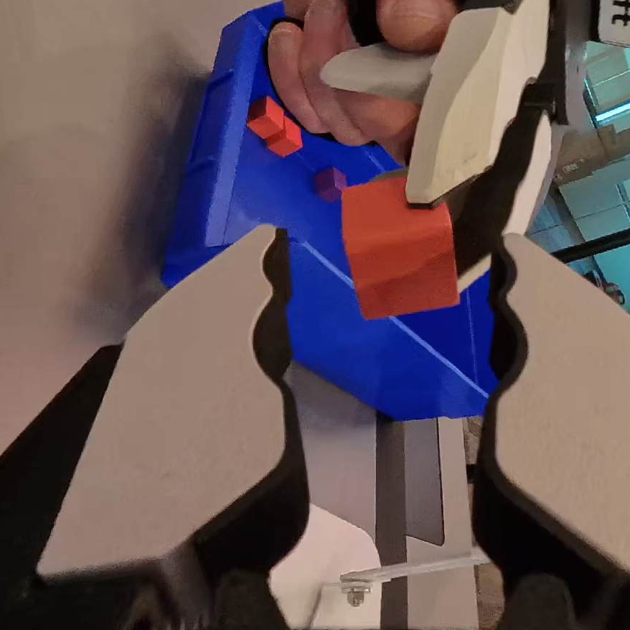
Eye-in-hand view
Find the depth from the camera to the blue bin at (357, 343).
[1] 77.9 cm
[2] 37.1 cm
[2] 37.1 cm
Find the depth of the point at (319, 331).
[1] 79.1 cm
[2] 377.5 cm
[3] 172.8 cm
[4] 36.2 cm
[4] 36.2 cm
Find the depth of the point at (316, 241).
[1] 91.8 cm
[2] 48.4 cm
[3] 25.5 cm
[2] 48.4 cm
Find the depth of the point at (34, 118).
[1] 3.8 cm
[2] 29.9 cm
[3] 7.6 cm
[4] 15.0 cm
[2] 29.9 cm
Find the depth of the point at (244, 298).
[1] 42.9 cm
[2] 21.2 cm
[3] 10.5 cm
[3] 10.5 cm
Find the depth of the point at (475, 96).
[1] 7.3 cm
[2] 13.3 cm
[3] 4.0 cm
[2] 13.3 cm
